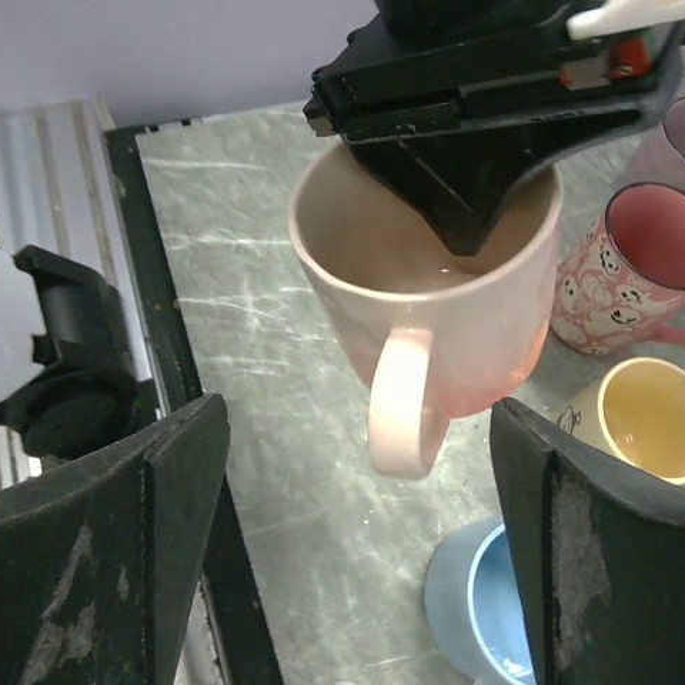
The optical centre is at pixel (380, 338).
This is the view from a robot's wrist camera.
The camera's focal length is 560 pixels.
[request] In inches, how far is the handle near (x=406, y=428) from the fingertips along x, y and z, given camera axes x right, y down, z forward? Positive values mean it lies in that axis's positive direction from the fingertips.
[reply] (0.4, 0.3, -0.1)
